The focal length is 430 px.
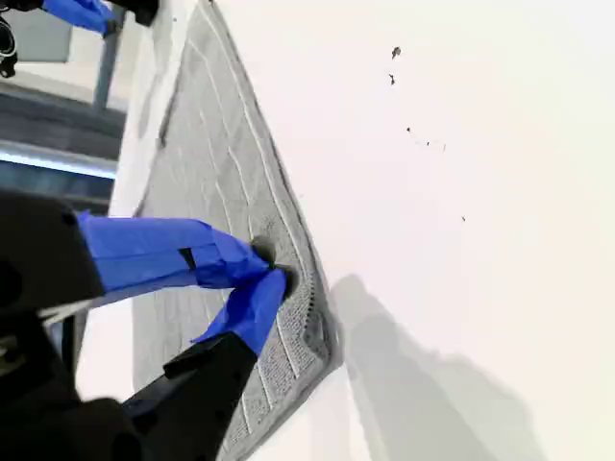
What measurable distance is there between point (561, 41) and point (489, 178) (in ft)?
0.112

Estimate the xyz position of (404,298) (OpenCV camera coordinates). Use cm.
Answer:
(2.8, 2.0, 13.0)

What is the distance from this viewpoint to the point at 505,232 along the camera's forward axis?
10.6 cm

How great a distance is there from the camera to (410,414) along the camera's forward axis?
12.3 centimetres

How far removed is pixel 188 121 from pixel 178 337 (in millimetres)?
168

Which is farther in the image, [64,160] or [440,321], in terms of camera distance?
[64,160]

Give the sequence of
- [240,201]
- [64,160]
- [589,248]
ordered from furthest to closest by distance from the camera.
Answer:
[64,160] > [240,201] > [589,248]

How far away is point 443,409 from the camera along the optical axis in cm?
11.4

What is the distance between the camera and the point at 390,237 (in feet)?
0.452

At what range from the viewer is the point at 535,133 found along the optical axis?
0.336 feet

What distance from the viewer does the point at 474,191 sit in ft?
0.375

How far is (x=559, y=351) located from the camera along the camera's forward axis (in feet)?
0.303

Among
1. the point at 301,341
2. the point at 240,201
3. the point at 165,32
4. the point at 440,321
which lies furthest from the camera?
the point at 165,32

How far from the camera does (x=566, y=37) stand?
0.099 m

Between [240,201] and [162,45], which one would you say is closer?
[240,201]

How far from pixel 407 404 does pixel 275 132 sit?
14.0 centimetres

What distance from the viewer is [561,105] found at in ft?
0.322

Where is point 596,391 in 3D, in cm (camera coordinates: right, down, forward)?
(5.6, 3.2, 8.6)

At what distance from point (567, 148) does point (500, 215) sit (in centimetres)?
2.1

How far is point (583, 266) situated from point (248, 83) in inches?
8.10

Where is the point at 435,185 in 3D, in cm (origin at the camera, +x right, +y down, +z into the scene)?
(3.6, -1.3, 12.5)

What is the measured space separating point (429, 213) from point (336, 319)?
0.174 feet

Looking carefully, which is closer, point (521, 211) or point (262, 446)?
point (521, 211)
